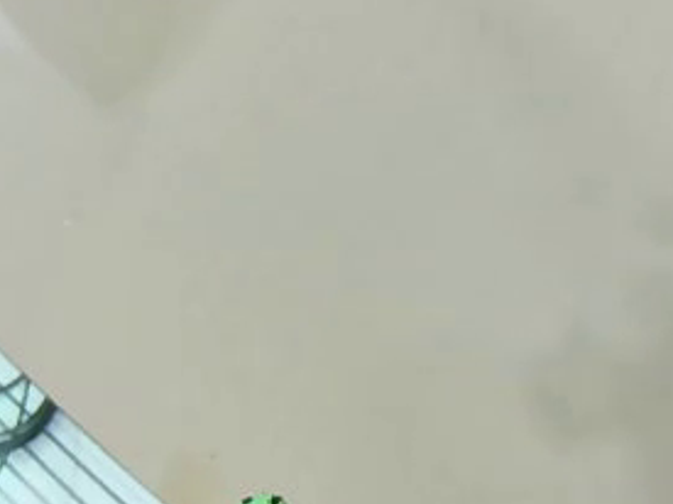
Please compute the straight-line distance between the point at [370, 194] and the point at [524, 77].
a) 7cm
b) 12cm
b)
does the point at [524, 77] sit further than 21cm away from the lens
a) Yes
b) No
a)
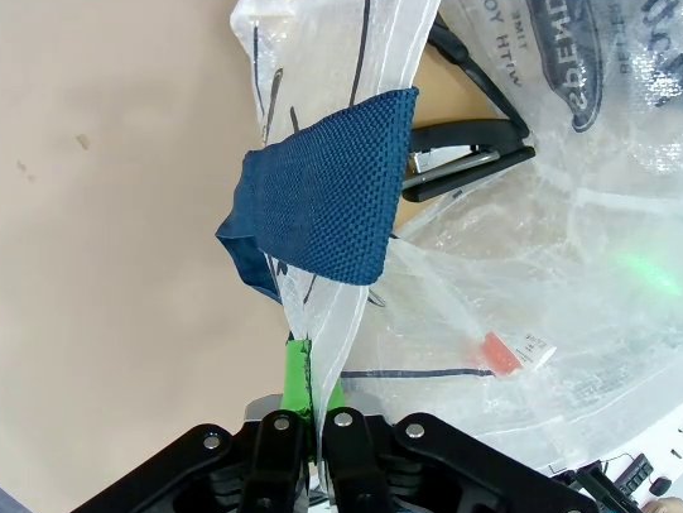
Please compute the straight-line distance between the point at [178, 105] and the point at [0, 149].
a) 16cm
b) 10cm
a)
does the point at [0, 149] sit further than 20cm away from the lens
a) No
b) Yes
b)
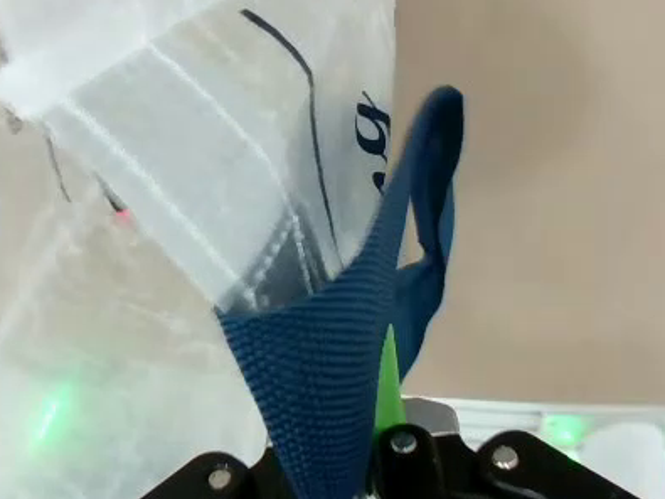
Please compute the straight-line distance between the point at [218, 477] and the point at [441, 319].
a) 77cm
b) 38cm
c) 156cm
b)
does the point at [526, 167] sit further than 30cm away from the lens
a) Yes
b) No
a)
